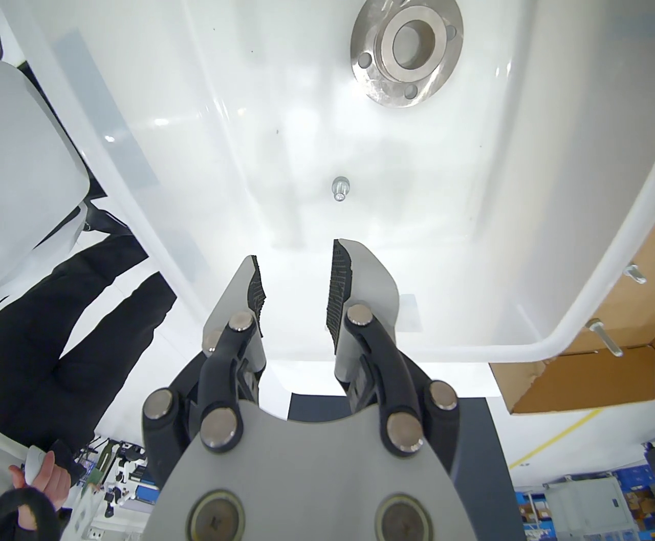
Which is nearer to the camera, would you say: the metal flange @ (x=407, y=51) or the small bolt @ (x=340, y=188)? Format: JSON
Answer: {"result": "metal flange"}
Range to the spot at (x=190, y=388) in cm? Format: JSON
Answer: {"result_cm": 7.3}
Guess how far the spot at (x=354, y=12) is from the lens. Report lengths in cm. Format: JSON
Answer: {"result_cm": 11.6}
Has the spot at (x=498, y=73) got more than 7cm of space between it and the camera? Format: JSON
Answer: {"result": true}
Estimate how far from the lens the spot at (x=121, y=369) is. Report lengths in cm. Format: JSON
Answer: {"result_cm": 69.1}
